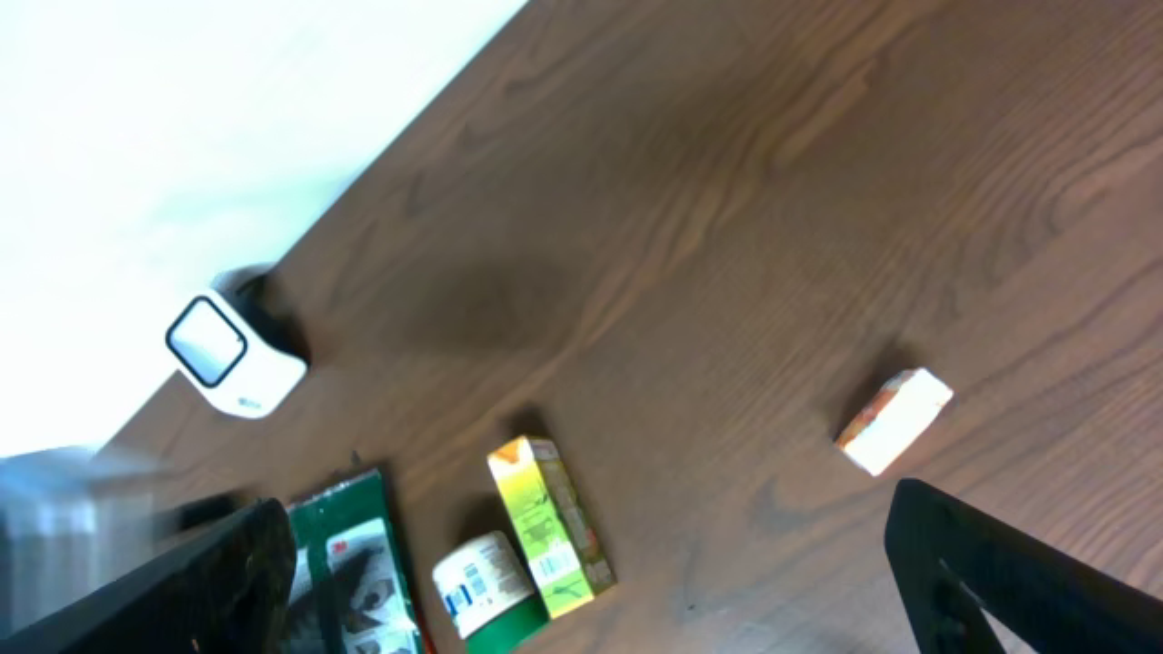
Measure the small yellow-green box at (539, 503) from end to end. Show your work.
Actual size ≈ 13.0 cm
Endpoints: (513, 442), (584, 603)
Size in the image = √((584 − 513)² + (603 − 442)²) = 176 px
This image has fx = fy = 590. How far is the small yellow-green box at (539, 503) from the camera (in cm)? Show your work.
Distance = focal length × actual size ÷ size in the image = 590 × 13.0 ÷ 176 = 43.6 cm
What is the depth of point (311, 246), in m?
0.687
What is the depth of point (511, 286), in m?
0.570
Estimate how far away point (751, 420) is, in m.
0.460
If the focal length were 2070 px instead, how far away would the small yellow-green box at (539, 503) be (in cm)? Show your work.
Distance = focal length × actual size ÷ size in the image = 2070 × 13.0 ÷ 176 = 152.9 cm
